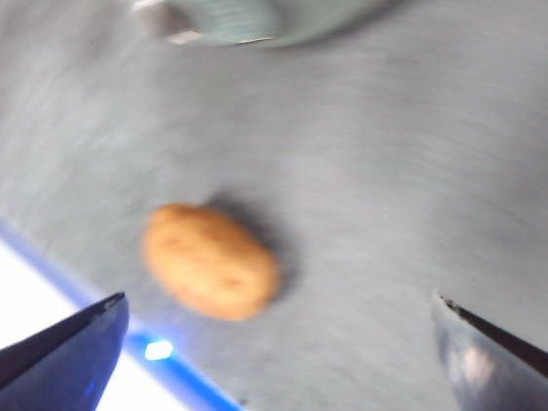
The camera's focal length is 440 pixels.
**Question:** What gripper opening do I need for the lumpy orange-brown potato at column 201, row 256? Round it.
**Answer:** 0.06 m.

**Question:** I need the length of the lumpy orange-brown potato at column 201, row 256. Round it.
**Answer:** 0.10 m.

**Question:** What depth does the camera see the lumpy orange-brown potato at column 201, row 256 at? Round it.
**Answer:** 0.27 m.

